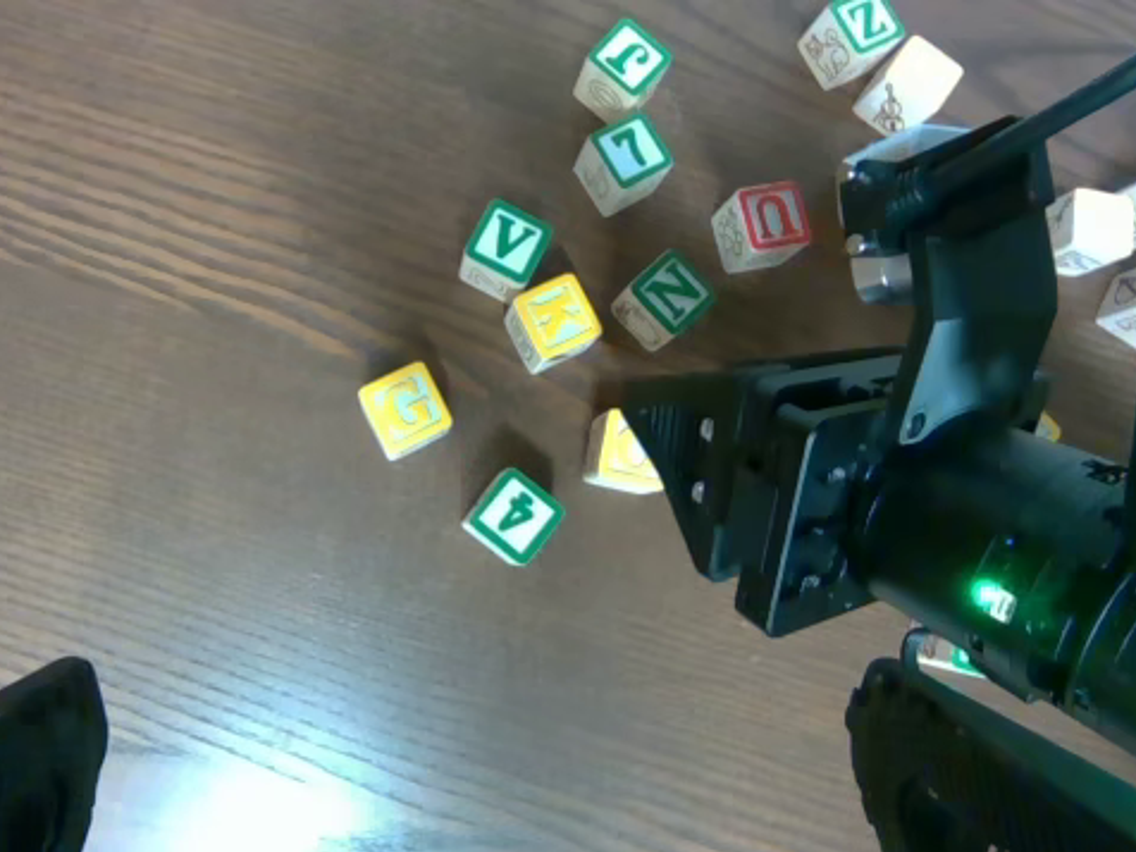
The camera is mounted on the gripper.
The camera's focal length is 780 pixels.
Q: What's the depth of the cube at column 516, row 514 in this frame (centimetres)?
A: 31.8 cm.
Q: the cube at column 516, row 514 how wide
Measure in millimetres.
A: 31 mm.
